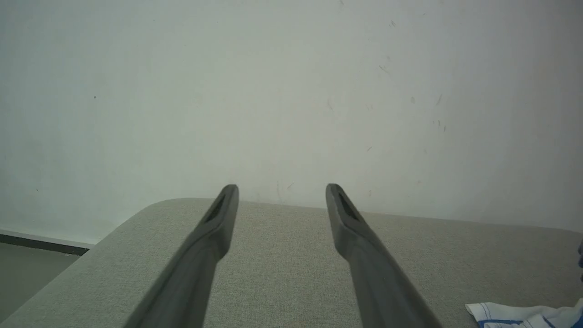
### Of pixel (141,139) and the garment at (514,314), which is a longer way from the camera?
Pixel (141,139)

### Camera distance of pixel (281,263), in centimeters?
Approx. 32.3 cm

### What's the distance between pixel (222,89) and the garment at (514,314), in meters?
Approx. 0.661 m

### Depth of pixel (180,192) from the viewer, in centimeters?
Approx. 68.0 cm

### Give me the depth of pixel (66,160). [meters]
Approx. 0.676 m

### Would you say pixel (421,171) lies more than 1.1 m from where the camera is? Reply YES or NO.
NO

